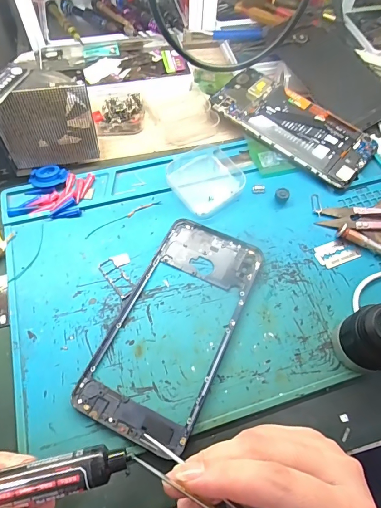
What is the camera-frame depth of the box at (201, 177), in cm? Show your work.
Edge pixels: (180, 154), (222, 207)
Physical span parallel to the image plane ≈ 6.5 cm
Apparent span = √((222 - 180)² + (207 - 154)²) = 68 px
Focal length ≈ 340 px
Depth = focal length × physical span / apparent span = 340 × 6.5 / 68 = 32.5 cm
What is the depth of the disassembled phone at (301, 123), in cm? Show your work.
Edge pixels: (224, 85), (362, 168)
Physical span parallel to the image plane ≈ 17.1 cm
Apparent span = √((362 - 224)² + (168 - 85)²) = 161 px
Depth = focal length × physical span / apparent span = 340 × 17.1 / 161 = 36.1 cm
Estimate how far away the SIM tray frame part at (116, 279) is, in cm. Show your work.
Edge pixels: (103, 261), (129, 296)
Physical span parallel to the image plane ≈ 3.6 cm
Apparent span = √((129 - 103)² + (296 - 261)²) = 44 px
Depth = focal length × physical span / apparent span = 340 × 3.6 / 44 = 27.8 cm
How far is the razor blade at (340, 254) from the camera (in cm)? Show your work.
Edge pixels: (317, 261), (353, 246)
Physical span parallel to the image plane ≈ 3.5 cm
Apparent span = √((353 - 317)² + (261 - 246)²) = 39 px
Depth = focal length × physical span / apparent span = 340 × 3.5 / 39 = 30.5 cm
